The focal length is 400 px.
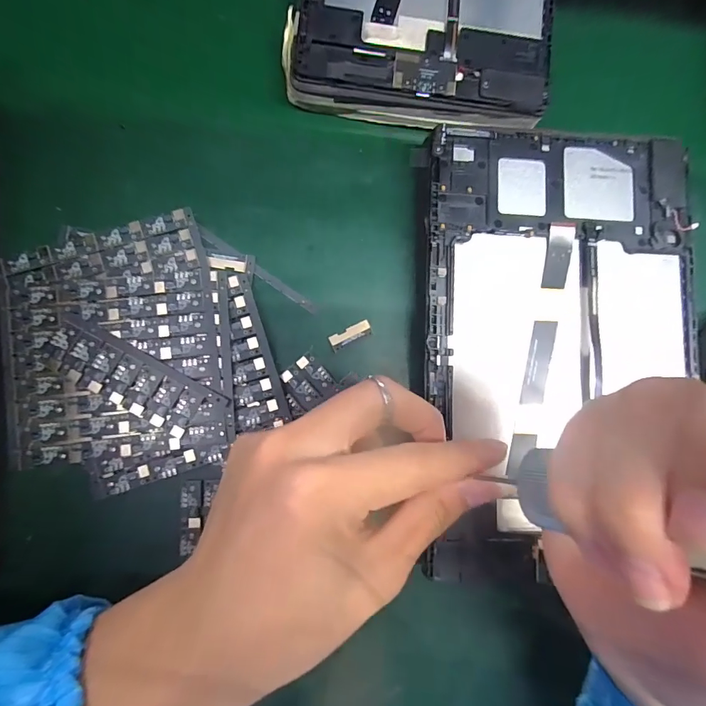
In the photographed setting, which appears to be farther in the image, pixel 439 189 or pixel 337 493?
pixel 439 189

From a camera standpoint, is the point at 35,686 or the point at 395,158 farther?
the point at 395,158

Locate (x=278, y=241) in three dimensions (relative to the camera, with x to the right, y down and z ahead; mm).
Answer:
(-45, -67, 241)

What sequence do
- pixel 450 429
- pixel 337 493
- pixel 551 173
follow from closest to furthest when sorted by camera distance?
pixel 337 493 → pixel 450 429 → pixel 551 173

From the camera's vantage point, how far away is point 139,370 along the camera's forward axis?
215 millimetres

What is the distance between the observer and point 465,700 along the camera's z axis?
248mm

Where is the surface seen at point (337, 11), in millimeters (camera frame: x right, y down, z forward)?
(-9, -203, 239)

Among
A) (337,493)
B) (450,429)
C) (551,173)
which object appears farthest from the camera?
(551,173)

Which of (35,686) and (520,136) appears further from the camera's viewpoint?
(520,136)

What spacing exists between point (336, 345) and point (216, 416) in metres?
0.077

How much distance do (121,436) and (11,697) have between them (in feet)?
0.347

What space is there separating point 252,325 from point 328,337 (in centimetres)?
4.4

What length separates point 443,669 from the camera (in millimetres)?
257

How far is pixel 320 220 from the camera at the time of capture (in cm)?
24.4

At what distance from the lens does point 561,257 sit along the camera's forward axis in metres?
0.225

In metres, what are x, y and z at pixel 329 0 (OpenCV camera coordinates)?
(-0.014, -0.209, 0.240)

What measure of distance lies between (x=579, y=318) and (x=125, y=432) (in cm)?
25.3

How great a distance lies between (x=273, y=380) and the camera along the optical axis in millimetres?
228

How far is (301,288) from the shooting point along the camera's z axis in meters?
0.239

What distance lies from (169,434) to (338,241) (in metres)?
0.145

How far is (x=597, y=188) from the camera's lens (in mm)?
232

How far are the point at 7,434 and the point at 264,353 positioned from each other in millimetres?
139

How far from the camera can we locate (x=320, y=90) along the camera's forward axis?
0.795 feet
